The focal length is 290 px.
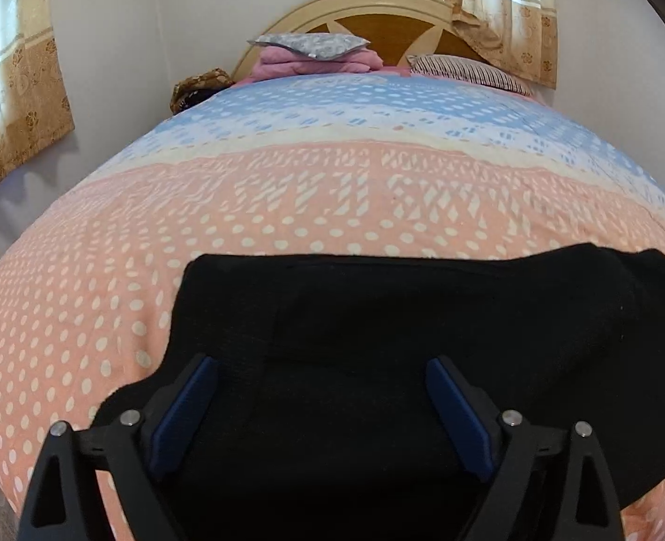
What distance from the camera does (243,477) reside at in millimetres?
76

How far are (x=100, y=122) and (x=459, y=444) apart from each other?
178.1 centimetres

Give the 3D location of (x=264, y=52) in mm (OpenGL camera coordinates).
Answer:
(-298, 1014, -1029)

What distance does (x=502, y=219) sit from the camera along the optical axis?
22.2 centimetres

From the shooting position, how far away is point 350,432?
0.091 meters

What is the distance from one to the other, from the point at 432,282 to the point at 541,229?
0.531ft

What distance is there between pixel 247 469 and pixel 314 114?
501 millimetres

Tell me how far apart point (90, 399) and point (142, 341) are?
5.2 cm

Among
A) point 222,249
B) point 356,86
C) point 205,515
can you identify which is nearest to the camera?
point 205,515

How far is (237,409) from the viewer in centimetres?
9.5

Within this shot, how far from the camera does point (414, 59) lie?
4.049 ft

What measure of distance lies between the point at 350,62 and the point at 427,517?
141.7 cm

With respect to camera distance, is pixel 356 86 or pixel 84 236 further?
pixel 356 86

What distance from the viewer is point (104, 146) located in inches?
42.27

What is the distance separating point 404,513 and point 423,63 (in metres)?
1.656

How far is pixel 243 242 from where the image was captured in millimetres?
203

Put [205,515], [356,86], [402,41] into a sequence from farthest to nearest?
[402,41] > [356,86] > [205,515]

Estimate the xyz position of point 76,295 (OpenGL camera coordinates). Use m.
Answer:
(-0.205, -0.018, -0.163)

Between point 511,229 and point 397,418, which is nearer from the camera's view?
point 397,418

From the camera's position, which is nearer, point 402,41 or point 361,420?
point 361,420

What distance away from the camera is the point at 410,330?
123mm

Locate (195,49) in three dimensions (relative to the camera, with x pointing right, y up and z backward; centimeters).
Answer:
(-89.4, 149.8, -134.6)

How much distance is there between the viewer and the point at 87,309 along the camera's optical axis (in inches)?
6.03
